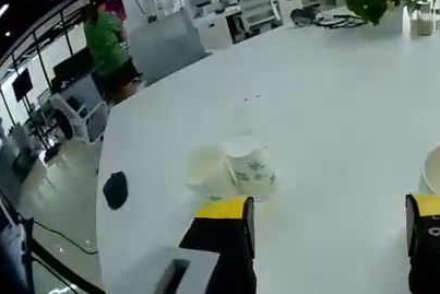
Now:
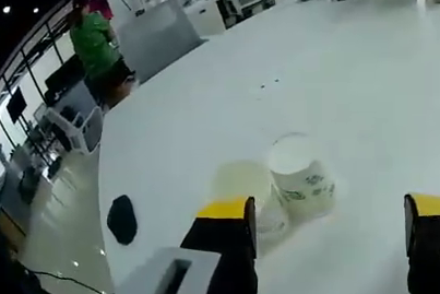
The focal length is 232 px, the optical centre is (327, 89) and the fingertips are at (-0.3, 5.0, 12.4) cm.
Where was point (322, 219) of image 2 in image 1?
[264, 201]
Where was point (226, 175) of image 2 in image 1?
[198, 156]
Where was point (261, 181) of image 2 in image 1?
[218, 162]
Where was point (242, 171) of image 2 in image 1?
[209, 154]
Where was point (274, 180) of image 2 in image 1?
[229, 163]
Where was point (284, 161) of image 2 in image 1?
[237, 150]
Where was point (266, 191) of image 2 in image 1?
[221, 169]
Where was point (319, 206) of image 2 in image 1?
[260, 189]
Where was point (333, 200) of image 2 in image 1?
[274, 188]
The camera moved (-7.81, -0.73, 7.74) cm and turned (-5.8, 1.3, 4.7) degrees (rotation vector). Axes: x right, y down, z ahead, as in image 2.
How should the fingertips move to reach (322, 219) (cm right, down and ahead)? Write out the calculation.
Same point in image 1: (264, 201)
Lens distortion: too large to triangulate
Estimated depth ≈ 23.0 cm
Right of the camera ≈ -0.6 cm
Down from the camera ≈ 14.5 cm
Offset = (right, down, depth) - fingertips = (-0.6, 14.5, 23.0) - (-0.3, 5.0, 12.4) = (-0.3, 9.5, 10.6) cm
Between the fingers? no
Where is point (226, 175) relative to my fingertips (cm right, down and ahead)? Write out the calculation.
Same point in image 1: (198, 156)
Lens distortion: too large to triangulate
Estimated depth ≈ 20.3 cm
Right of the camera ≈ -10.1 cm
Down from the camera ≈ 8.6 cm
Offset = (right, down, depth) - fingertips = (-10.1, 8.6, 20.3) - (-0.3, 5.0, 12.4) = (-9.8, 3.6, 7.9) cm
Between the fingers? no
